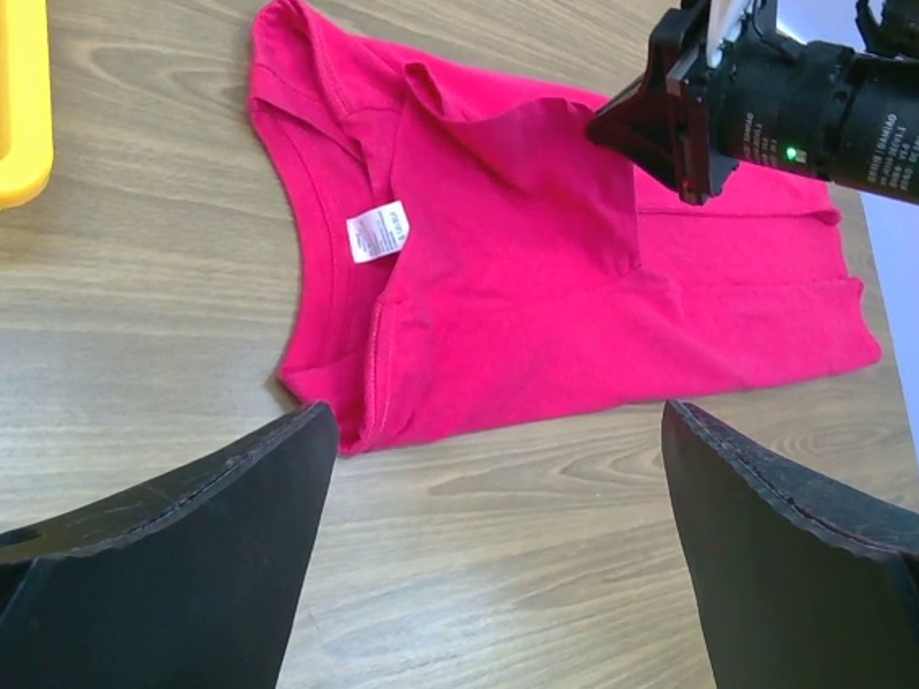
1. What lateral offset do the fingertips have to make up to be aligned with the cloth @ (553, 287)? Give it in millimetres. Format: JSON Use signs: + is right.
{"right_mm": 27}
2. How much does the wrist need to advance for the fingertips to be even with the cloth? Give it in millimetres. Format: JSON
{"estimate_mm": 217}
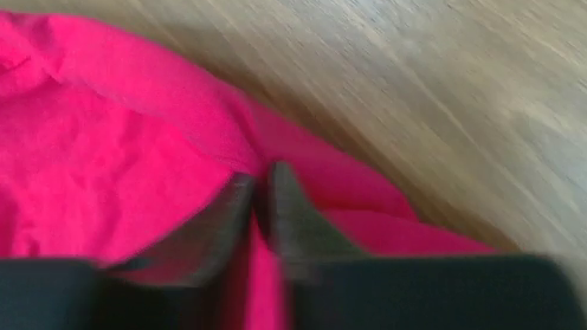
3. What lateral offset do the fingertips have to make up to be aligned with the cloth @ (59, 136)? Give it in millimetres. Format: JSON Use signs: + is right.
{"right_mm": -124}
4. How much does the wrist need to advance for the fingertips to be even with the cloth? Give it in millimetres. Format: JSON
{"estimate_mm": 84}
